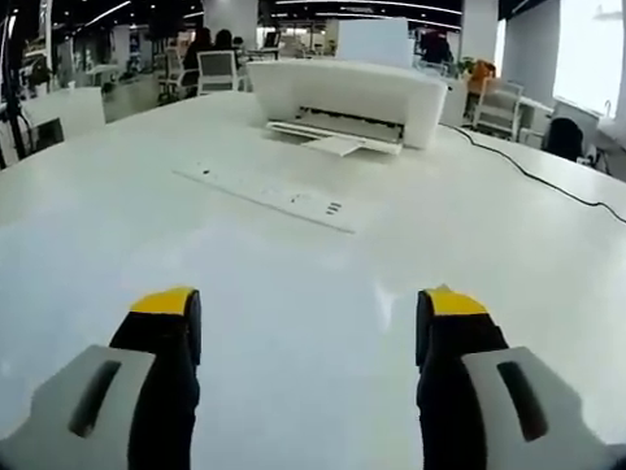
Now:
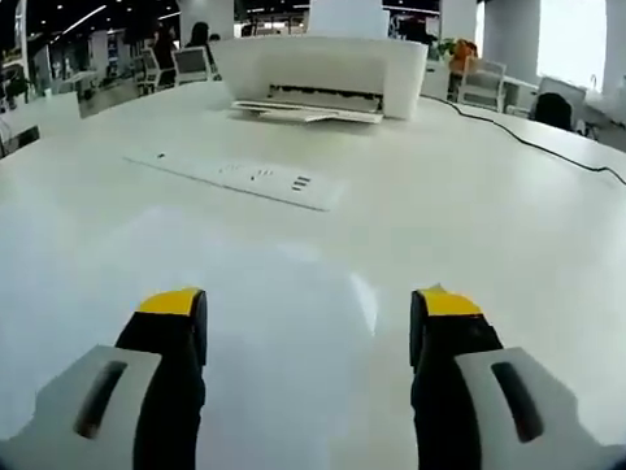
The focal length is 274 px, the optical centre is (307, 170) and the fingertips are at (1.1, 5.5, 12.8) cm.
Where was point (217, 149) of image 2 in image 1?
[247, 167]
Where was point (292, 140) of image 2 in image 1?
[320, 164]
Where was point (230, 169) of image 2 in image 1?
[261, 187]
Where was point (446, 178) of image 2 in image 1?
[454, 209]
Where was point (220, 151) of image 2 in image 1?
[250, 168]
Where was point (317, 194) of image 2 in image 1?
[344, 217]
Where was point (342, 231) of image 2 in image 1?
[365, 251]
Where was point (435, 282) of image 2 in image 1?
[442, 283]
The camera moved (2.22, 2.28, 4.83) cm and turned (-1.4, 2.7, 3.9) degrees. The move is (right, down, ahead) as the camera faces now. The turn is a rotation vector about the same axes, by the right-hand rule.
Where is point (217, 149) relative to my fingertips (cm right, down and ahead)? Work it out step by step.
Same point in image 1: (247, 167)
Lens distortion: too large to triangulate
Depth by eye ≈ 34.8 cm
Right of the camera ≈ -11.8 cm
Down from the camera ≈ -2.7 cm
From the fingertips = (right, down, depth) - fingertips = (-11.8, -2.7, 34.8) - (1.1, 5.5, 12.8) = (-12.9, -8.2, 22.0) cm
Between the fingers? no
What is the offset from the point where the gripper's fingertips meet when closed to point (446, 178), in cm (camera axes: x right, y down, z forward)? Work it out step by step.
Same point in image 1: (454, 209)
Lens distortion: too large to triangulate
Depth by eye ≈ 28.0 cm
Right of the camera ≈ 15.6 cm
Down from the camera ≈ 0.9 cm
From the fingertips = (right, down, depth) - fingertips = (15.6, 0.9, 28.0) - (1.1, 5.5, 12.8) = (14.5, -4.6, 15.2) cm
Between the fingers? no
